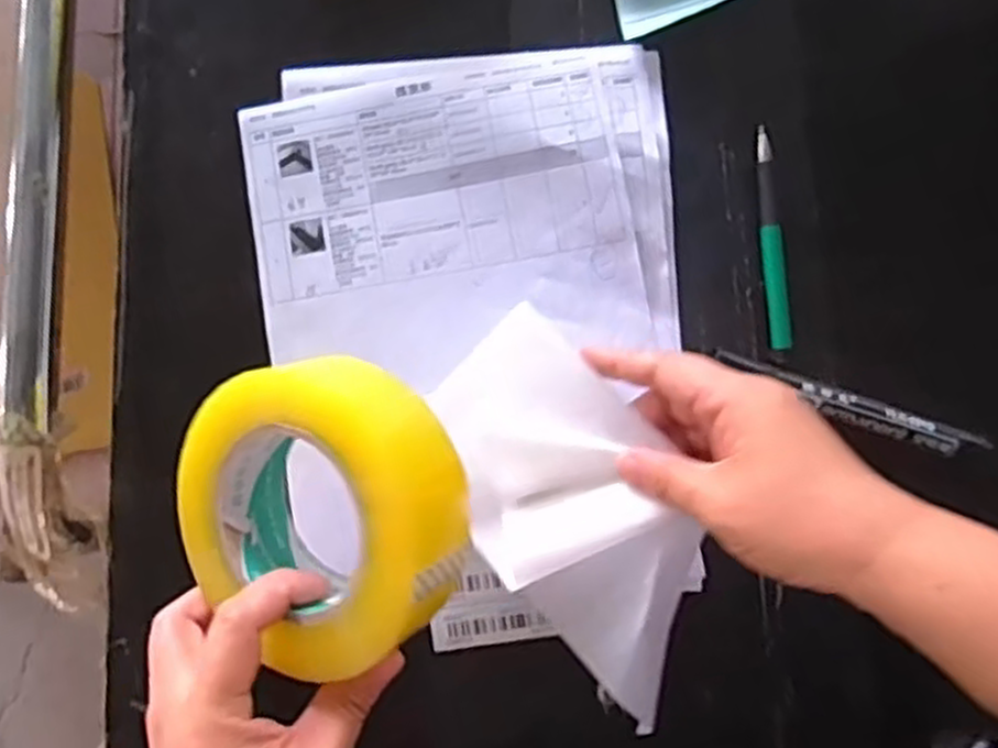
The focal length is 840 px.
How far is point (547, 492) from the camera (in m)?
0.39
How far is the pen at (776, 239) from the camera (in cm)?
46.1
